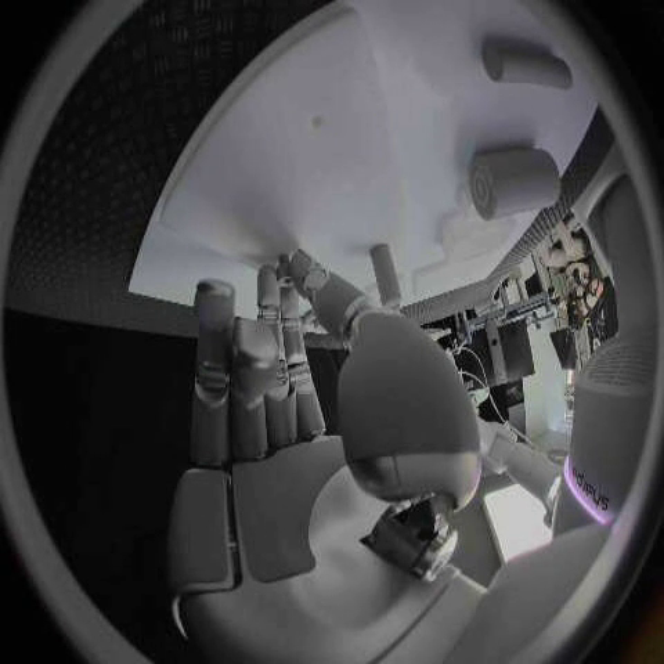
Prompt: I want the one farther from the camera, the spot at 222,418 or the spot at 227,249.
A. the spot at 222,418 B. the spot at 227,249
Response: B

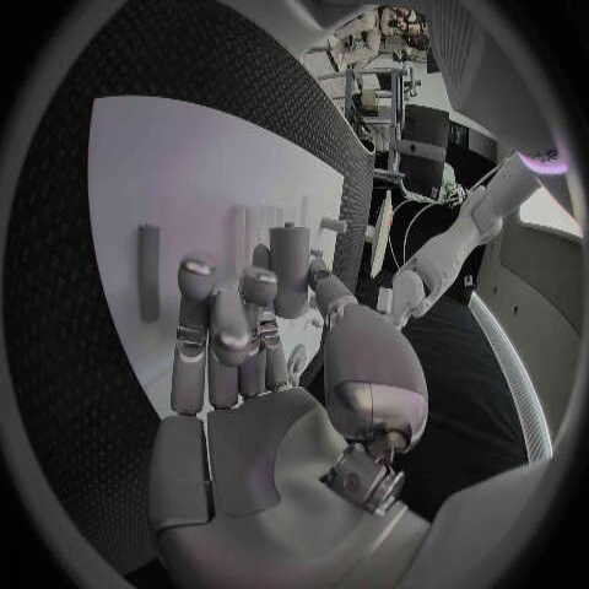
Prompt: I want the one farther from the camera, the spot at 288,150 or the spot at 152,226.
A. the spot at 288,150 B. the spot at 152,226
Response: A

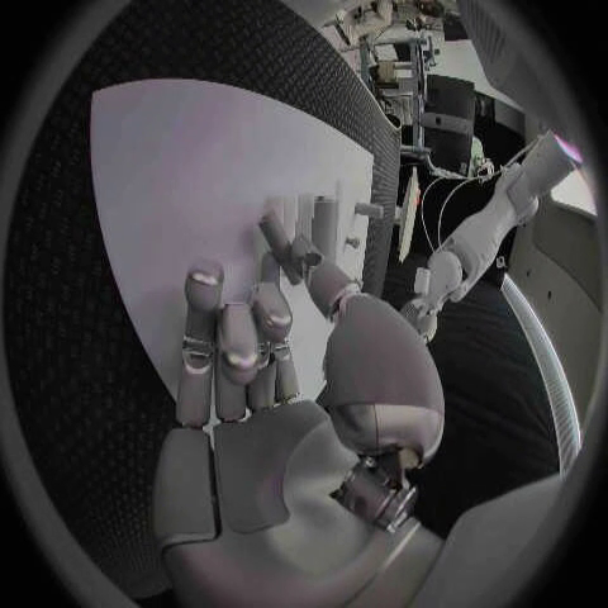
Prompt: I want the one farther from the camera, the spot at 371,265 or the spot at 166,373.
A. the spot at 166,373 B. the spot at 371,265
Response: B

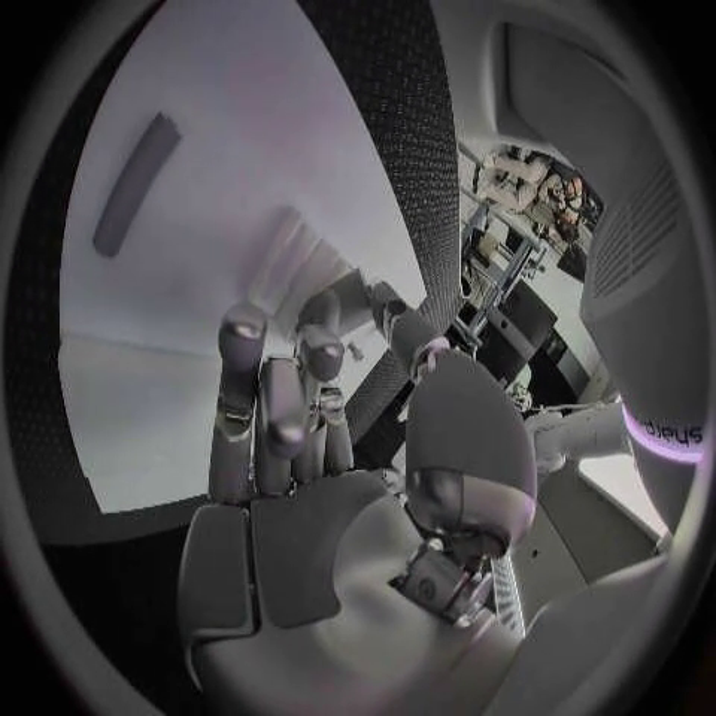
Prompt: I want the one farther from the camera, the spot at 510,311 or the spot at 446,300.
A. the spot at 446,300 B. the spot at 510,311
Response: B

